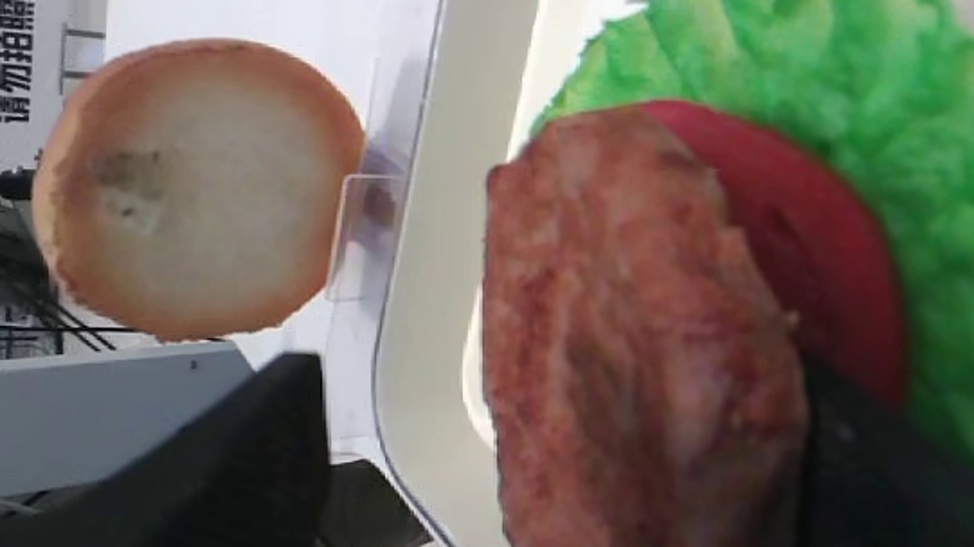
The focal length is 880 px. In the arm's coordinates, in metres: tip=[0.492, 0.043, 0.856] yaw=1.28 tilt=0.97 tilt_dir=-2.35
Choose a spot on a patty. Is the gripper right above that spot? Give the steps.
Patty: at (643, 400)
Going straight down, the gripper lands at: (543, 407)
Gap right in the picture ≈ 0.022 m
Gap up in the picture ≈ 0.004 m
Picture right, in the arm's axes = (cos(yaw), sin(yaw)) = (cos(1.28), sin(1.28)) = (0.287, 0.958)
Picture up, in the arm's axes = (-sin(yaw), cos(yaw)) = (-0.958, 0.287)
Move = gap right × picture right + gap up × picture up = 0.022 × (0.287, 0.958) + 0.004 × (-0.958, 0.287) = (0.002, 0.022) m
Target = tip + move = (0.492, 0.043) + (0.002, 0.022) = (0.494, 0.065) m
Length of the move = √(0.002² + 0.022²) = 0.022 m
Lined up (within 0.02 m)? 0.022 ≥ 0.02, so no
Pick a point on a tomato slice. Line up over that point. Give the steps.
Tomato slice: at (830, 274)
Going straight down, the gripper lands at: (543, 407)
Gap right in the picture ≈ 0.025 m
Gap up in the picture ≈ 0.019 m
Picture right, in the arm's axes = (cos(yaw), sin(yaw)) = (cos(1.28), sin(1.28)) = (0.287, 0.958)
Picture up, in the arm's axes = (-sin(yaw), cos(yaw)) = (-0.958, 0.287)
Move = gap right × picture right + gap up × picture up = 0.025 × (0.287, 0.958) + 0.019 × (-0.958, 0.287) = (-0.011, 0.029) m
Target = tip + move = (0.492, 0.043) + (-0.011, 0.029) = (0.481, 0.072) m
Length of the move = √((-0.011)² + 0.029²) = 0.031 m
Lined up to begin with (within 0.02 m)? 0.031 ≥ 0.02, so no
